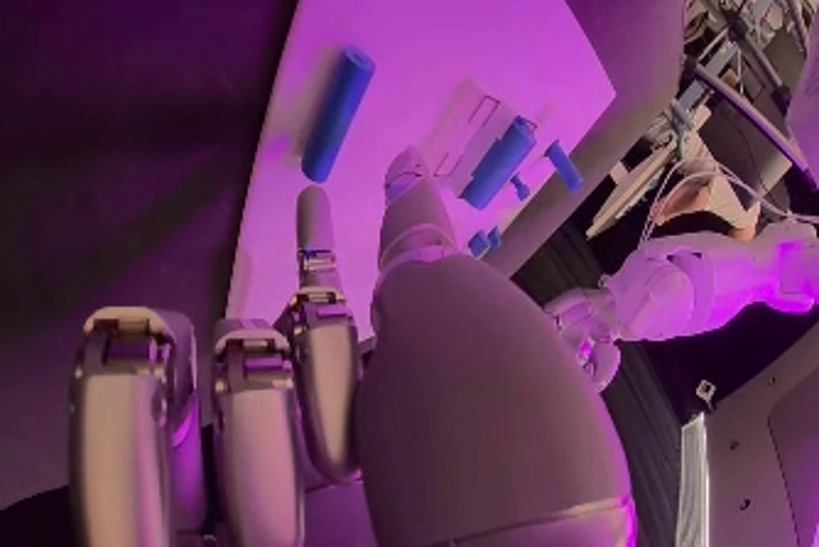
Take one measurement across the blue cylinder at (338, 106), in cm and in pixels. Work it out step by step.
Actual size ≈ 4.8 cm
Edge pixels: (309, 177), (360, 53)
Size in pixels = √((360 - 309)² + (177 - 53)²) = 134 px
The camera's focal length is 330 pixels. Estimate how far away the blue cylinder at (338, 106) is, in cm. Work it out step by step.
Depth = focal length · actual size / size in pixels = 330 · 4.8 / 134 = 11.8 cm
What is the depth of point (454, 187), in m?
0.22
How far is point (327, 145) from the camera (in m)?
0.13
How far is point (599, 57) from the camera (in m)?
0.23
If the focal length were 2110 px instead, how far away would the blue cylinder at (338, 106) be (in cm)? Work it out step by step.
Depth = focal length · actual size / size in pixels = 2110 · 4.8 / 134 = 75.6 cm
